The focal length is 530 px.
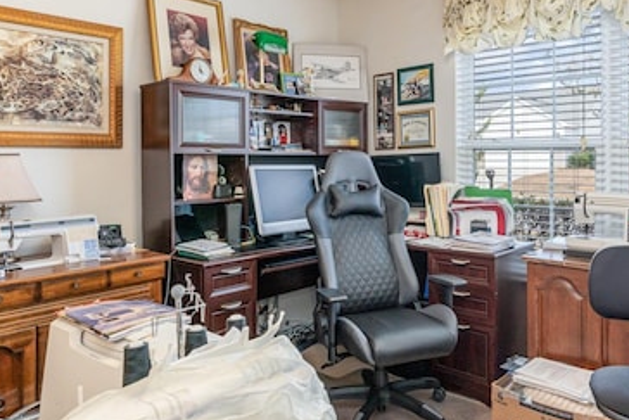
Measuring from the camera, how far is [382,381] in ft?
8.89

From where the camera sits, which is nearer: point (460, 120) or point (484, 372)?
point (484, 372)

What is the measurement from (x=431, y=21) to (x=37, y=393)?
121 inches

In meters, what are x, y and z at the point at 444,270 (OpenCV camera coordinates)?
(0.75, 0.34, 2.96)

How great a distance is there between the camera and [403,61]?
371 cm

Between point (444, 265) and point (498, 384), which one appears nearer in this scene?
point (498, 384)

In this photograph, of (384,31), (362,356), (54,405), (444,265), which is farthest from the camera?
(384,31)

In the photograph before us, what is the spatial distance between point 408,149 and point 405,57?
2.20ft

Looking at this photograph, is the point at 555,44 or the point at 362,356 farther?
the point at 555,44

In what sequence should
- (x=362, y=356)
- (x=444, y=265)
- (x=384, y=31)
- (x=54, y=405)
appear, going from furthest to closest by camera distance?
(x=384, y=31), (x=444, y=265), (x=362, y=356), (x=54, y=405)

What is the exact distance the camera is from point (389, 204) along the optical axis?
9.52 feet

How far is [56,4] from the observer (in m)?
2.84

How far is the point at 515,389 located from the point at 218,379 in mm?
1911

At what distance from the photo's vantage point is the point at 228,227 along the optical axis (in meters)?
3.24

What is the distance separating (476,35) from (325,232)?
164 centimetres

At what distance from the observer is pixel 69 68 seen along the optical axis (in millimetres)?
2907

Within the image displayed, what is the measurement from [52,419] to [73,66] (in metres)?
2.10

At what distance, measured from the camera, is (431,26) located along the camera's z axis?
3.52m

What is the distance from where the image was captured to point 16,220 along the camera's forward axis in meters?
2.77

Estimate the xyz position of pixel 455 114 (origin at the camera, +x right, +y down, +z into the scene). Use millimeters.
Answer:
(965, -650, 3446)

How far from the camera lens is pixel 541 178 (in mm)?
3132

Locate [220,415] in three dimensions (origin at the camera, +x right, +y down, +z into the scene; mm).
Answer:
(-142, 319, 885)

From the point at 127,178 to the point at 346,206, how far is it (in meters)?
1.31
